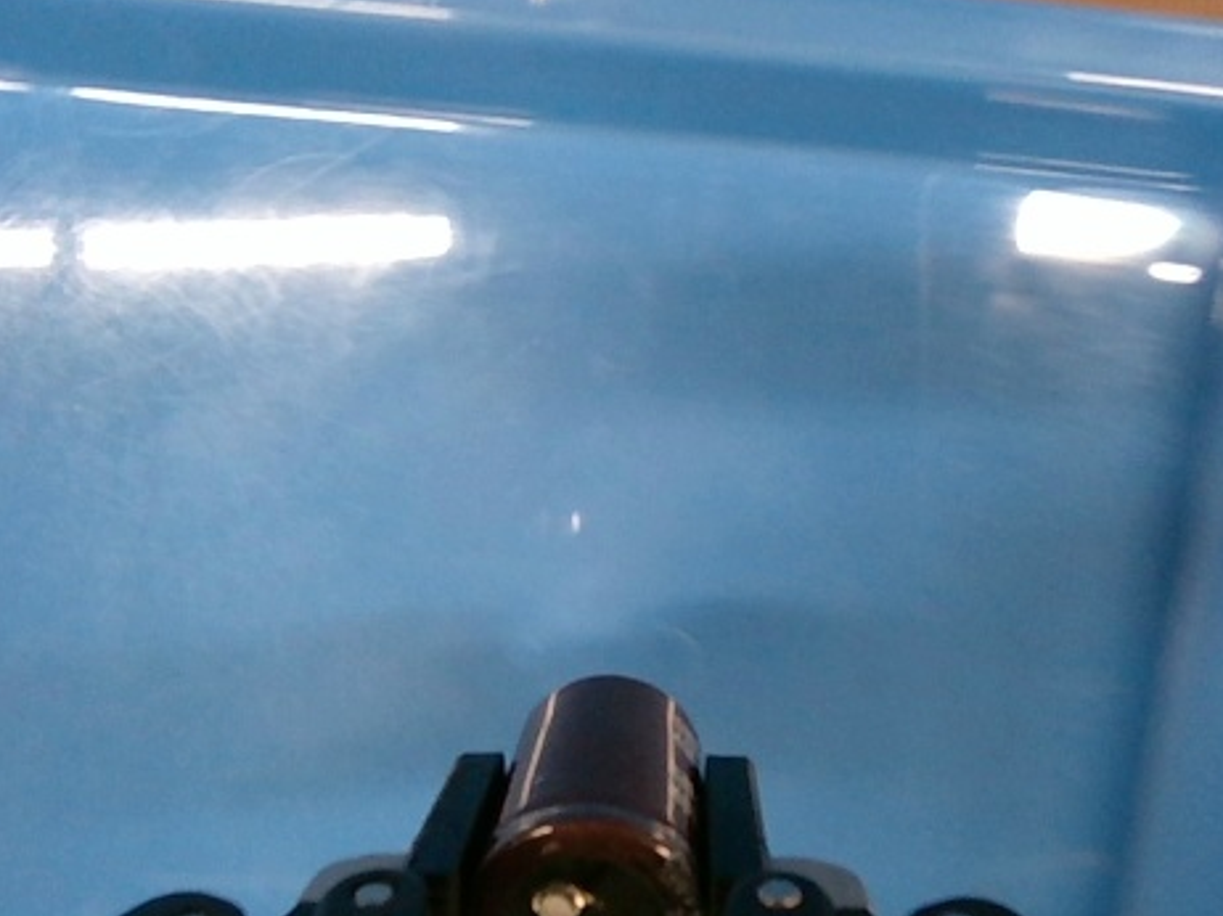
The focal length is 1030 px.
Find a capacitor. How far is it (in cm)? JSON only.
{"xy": [599, 835], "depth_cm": 12.3}
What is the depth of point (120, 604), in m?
0.213
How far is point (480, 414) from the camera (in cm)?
21.0
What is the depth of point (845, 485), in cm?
21.7
